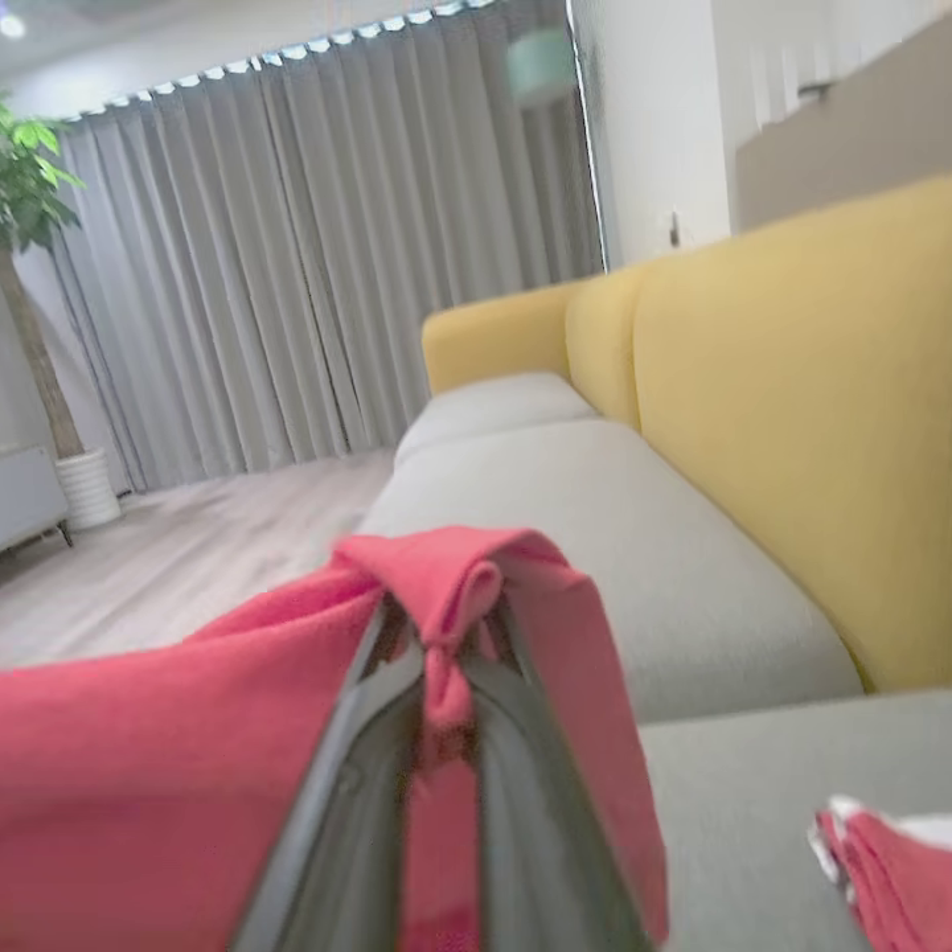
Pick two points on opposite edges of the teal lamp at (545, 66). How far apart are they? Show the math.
True size ≈ 27.6 cm
Edges: (509, 79), (574, 57)
Size in pixels = √((574 − 509)² + (79 − 57)²) = 69 px
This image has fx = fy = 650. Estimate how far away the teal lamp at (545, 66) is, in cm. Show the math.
Depth = focal length × true size / size in pixels = 650 × 27.6 / 69 = 260.0 cm
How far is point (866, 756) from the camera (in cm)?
35.9
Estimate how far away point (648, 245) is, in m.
2.42
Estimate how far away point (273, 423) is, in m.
3.77
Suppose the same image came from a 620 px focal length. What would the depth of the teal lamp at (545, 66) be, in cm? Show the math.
Depth = focal length × true size / size in pixels = 620 × 27.6 / 69 = 248.0 cm
